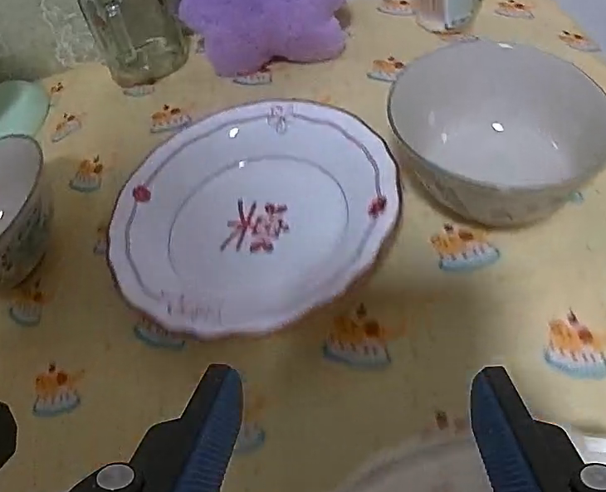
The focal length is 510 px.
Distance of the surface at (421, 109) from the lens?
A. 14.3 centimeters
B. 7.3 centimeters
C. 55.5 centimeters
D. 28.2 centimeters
D
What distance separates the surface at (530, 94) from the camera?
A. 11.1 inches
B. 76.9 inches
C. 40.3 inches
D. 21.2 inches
A
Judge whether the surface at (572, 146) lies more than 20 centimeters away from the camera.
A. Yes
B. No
A
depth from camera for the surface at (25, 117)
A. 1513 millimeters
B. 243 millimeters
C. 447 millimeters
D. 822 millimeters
C
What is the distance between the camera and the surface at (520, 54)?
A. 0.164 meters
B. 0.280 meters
B
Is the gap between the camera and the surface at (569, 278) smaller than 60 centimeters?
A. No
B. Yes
B
